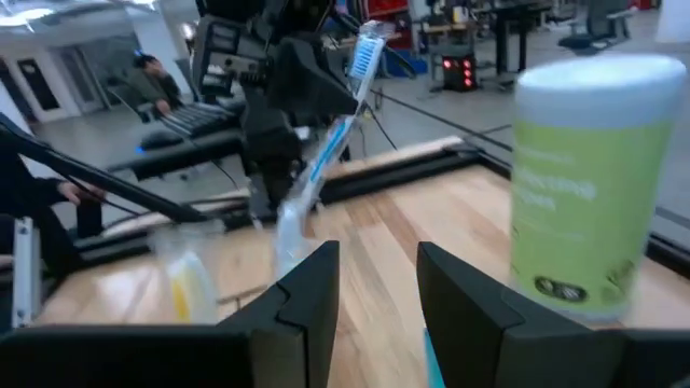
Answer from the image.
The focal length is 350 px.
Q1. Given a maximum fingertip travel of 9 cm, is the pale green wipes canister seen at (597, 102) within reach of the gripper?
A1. no

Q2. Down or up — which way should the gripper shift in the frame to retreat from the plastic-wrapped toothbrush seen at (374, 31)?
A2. down

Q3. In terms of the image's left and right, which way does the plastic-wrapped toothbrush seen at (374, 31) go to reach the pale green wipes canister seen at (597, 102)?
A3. right

